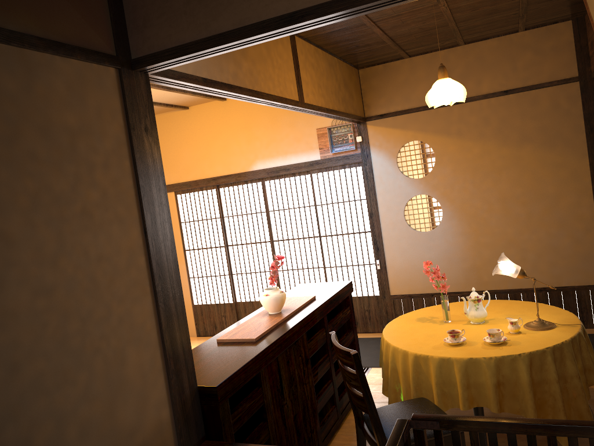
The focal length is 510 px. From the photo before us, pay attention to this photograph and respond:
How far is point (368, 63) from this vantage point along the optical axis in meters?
5.60

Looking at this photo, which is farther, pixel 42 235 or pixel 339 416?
pixel 339 416

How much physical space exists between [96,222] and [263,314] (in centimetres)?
180

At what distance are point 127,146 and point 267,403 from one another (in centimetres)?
158

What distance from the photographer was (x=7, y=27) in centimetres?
173

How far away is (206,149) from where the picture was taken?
263 inches

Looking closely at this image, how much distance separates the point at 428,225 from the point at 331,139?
13.4 feet

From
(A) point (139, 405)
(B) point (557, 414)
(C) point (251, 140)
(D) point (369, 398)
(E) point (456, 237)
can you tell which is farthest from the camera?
(C) point (251, 140)

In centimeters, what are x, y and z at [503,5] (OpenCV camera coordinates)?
(169, -165, 419)

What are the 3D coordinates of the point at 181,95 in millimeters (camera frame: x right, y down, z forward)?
(-1331, -1300, 5943)

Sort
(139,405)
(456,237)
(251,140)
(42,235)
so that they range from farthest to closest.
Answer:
(251,140), (456,237), (139,405), (42,235)

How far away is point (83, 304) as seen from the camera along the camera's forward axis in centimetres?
188

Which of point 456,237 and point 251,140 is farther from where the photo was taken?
point 251,140

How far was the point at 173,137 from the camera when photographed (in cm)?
686

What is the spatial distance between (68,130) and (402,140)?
4.31 metres

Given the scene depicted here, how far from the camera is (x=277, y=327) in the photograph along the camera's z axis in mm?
3254

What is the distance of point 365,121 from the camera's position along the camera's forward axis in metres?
5.82

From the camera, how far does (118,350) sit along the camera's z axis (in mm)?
2014

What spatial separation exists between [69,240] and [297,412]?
76.0 inches

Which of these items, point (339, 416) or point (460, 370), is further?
point (339, 416)

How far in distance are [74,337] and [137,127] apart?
92cm

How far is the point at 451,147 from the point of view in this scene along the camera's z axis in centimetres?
550

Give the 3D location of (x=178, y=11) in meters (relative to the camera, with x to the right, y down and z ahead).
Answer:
(-0.49, -0.82, 2.15)
